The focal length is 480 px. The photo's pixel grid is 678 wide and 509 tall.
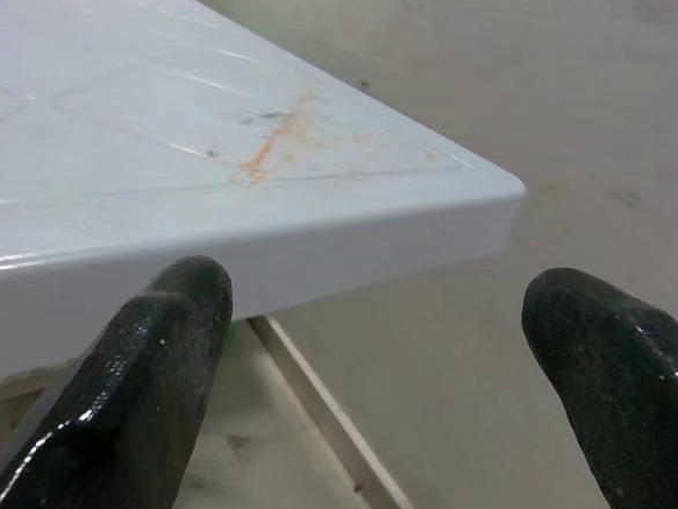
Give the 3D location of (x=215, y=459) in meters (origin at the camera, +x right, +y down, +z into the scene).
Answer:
(-0.223, 0.371, 0.872)

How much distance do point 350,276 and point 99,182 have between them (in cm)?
11.5

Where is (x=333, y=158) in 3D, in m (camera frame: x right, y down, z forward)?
(-0.003, -0.051, 0.254)

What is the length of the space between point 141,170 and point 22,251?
68mm

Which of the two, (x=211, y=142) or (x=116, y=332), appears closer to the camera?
(x=116, y=332)

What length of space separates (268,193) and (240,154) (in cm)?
4.1

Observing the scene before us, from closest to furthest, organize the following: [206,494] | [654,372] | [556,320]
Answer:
[654,372] < [556,320] < [206,494]

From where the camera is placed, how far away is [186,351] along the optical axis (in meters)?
0.08

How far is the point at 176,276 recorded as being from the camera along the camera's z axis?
90mm

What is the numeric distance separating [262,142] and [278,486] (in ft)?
2.53

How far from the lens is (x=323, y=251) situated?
212 millimetres

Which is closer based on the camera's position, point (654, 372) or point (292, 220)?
point (654, 372)

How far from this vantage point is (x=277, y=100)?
1.063 ft

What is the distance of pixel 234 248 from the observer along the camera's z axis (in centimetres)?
18.5

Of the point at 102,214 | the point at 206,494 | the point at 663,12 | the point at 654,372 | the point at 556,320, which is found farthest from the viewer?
the point at 206,494

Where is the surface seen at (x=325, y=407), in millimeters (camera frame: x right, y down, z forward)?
(-26, 298, 936)

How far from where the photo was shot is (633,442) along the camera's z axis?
0.225ft

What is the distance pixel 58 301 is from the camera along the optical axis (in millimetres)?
152

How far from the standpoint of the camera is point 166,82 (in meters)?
0.31

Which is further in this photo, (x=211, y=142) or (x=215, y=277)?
(x=211, y=142)

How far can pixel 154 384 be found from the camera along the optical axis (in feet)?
0.21

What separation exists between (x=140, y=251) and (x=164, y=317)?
0.10 meters

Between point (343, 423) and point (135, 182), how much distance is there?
791 mm
